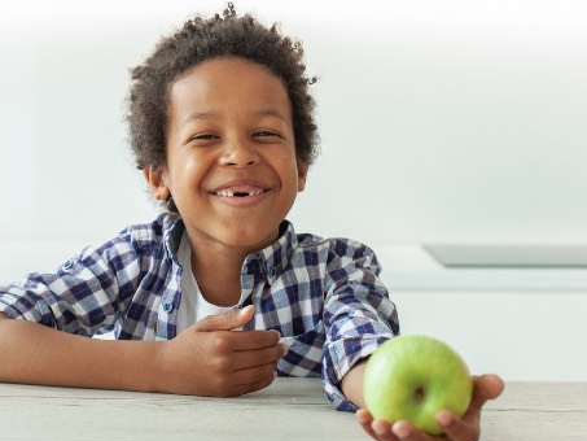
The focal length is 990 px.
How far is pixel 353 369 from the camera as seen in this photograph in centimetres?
93

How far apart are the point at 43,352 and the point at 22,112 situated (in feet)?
5.34

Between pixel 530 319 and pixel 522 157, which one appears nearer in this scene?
pixel 530 319

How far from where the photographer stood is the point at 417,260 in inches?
86.6

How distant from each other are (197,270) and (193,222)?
115 millimetres

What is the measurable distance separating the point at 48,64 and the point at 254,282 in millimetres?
1484

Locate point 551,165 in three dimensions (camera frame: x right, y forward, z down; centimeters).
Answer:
(66, 252, -14)

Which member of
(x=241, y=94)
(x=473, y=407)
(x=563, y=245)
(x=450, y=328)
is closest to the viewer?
(x=473, y=407)

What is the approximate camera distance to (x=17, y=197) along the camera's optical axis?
101 inches

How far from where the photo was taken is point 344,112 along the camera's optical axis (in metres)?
2.52

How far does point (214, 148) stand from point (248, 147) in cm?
4

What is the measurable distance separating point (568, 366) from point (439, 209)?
0.62 meters

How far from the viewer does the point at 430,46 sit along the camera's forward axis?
8.21 ft

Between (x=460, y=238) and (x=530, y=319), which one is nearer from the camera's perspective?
(x=530, y=319)

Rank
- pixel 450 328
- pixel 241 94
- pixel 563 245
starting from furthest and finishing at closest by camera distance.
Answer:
1. pixel 563 245
2. pixel 450 328
3. pixel 241 94

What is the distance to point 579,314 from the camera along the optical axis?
201cm

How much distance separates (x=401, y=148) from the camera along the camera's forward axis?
8.29 ft

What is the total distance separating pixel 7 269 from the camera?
202 cm

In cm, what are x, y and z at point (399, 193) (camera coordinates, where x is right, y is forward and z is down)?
(27, 253, -7)

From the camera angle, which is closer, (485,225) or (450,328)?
(450,328)

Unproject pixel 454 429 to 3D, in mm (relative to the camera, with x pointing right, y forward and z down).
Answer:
(114, 708, 148)

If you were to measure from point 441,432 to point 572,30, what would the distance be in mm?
1952

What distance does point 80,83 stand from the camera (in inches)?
99.9
